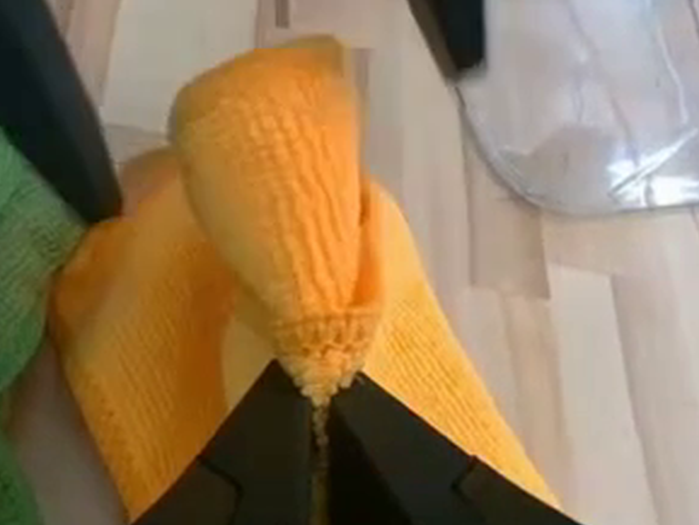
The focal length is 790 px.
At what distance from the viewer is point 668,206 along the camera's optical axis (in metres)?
0.28

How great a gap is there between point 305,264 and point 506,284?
0.15m

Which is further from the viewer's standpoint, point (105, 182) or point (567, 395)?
point (567, 395)

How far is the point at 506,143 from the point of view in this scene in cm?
26.5

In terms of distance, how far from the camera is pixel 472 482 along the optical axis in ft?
0.24

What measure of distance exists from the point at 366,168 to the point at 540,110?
0.08m

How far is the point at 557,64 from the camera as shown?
29.3 cm

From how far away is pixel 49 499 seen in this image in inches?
6.40

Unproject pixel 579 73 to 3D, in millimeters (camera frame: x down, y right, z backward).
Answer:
(-68, 82, -295)

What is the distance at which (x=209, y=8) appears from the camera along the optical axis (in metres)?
0.24

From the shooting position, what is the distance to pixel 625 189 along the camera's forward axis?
0.28m

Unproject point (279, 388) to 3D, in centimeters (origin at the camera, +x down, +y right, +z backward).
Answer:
(1.5, -0.9, -9.4)

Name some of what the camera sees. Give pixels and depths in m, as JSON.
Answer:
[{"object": "orange-yellow towel", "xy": [291, 228], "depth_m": 0.098}]

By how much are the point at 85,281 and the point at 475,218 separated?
126 millimetres

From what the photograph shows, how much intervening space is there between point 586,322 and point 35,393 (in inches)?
6.24

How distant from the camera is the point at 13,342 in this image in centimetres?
15.6

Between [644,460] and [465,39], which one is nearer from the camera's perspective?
[465,39]
